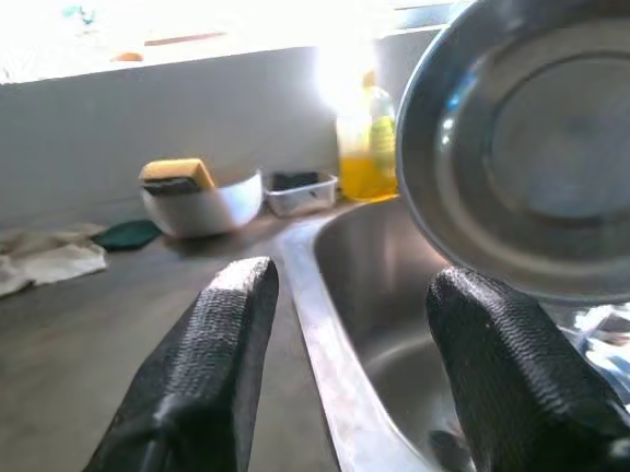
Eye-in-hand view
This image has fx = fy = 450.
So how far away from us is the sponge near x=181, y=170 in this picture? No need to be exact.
Roughly 467 mm

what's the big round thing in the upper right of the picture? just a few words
a shiny metal bowl

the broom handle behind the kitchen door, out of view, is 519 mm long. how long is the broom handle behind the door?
the broom handle is 519 mm long.

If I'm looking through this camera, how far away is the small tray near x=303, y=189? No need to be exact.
Roughly 533 mm

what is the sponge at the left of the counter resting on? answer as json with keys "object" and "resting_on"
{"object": "sponge", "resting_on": "white bowl"}

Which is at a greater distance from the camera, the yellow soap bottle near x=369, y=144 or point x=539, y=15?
The yellow soap bottle near x=369, y=144

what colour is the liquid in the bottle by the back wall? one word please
yellow

